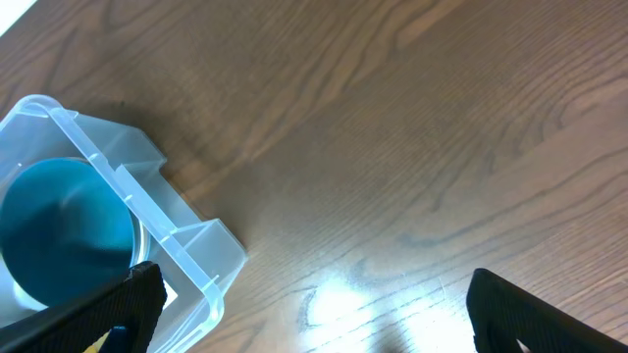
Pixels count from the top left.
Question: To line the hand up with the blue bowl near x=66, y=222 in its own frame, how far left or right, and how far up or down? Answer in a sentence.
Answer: To line the gripper up with the blue bowl near x=66, y=222 in its own frame, it should move 31.6 centimeters to the left and 15.1 centimeters down.

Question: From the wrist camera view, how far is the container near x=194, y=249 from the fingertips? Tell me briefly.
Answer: 25.1 centimeters, roughly.

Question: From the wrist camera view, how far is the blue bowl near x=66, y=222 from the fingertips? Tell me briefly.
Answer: 44.1 centimeters, roughly.

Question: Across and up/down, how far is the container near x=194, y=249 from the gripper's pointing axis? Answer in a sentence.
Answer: Move the gripper 11.6 centimeters to the left and 12.6 centimeters down.

